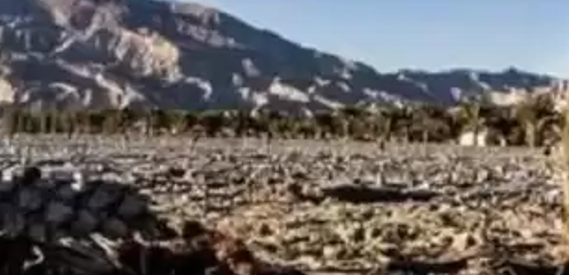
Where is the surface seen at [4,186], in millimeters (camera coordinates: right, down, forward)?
(-3186, 564, 19208)

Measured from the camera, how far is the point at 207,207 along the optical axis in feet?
110

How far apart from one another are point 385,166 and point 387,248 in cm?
3893

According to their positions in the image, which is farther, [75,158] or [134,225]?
[75,158]

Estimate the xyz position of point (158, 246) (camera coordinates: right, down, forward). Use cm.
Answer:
(-128, 112, 1718)

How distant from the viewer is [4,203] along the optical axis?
19.0m

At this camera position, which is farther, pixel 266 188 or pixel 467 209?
pixel 266 188

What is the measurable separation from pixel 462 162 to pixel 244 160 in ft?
31.3

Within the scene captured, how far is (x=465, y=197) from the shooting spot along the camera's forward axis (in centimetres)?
3863

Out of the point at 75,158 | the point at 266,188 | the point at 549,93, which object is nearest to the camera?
the point at 549,93

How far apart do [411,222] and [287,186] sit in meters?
12.8

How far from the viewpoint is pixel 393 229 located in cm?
2621

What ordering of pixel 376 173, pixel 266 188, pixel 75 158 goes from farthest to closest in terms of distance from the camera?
pixel 75 158 > pixel 376 173 > pixel 266 188

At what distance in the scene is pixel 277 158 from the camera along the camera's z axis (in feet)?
226

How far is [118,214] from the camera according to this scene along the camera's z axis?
61.7ft

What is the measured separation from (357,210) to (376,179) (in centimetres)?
1611

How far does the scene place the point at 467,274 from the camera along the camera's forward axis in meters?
19.3

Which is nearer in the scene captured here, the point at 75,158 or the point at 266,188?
the point at 266,188

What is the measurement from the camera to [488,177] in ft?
170

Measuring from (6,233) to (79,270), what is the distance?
4356mm

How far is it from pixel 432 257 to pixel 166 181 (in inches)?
955

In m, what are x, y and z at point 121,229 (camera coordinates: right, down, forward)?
(-1.80, 1.02, 18.55)

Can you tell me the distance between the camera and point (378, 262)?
2072 cm
